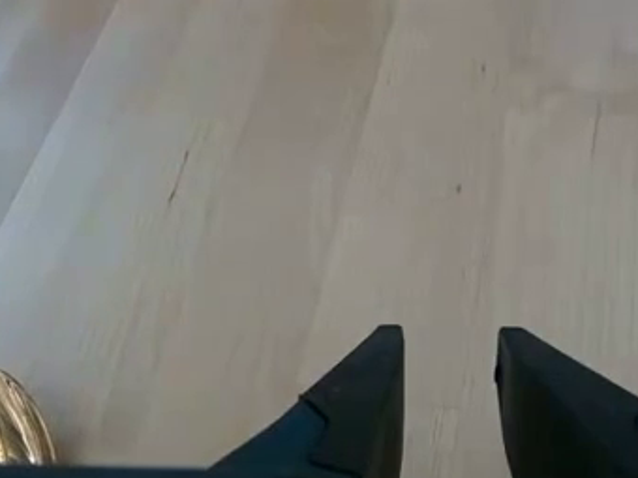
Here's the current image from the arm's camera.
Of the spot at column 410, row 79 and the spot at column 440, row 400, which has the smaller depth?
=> the spot at column 440, row 400
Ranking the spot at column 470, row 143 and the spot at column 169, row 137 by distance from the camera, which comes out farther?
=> the spot at column 169, row 137
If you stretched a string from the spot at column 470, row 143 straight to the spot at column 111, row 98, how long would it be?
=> about 6.2 inches
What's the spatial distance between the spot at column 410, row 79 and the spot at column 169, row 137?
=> about 3.8 inches
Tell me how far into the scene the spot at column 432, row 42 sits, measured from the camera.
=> about 8.5 inches
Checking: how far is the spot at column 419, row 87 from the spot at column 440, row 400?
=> about 4.2 inches
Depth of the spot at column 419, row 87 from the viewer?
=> about 8.2 inches
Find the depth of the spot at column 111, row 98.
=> about 10.5 inches
